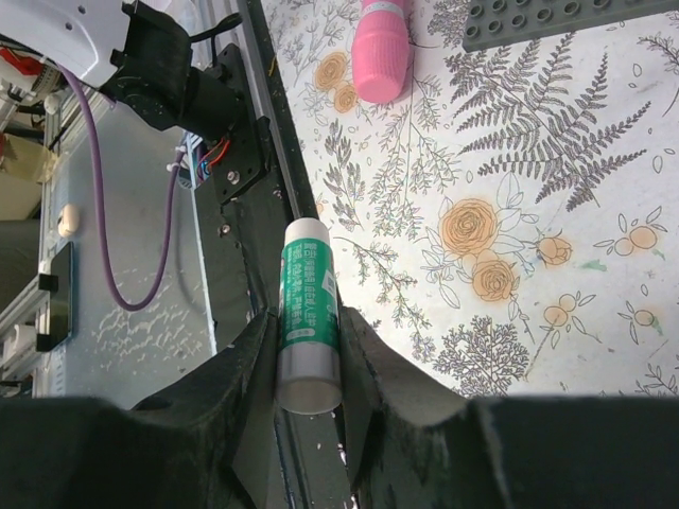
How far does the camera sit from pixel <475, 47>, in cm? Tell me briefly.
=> Looks like 33.7 centimetres.
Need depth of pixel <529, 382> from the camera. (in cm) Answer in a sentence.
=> The camera is 27.2 centimetres from pixel <529, 382>.
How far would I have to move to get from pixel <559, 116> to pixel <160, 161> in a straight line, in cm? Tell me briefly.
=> Estimated: 48.3 centimetres.
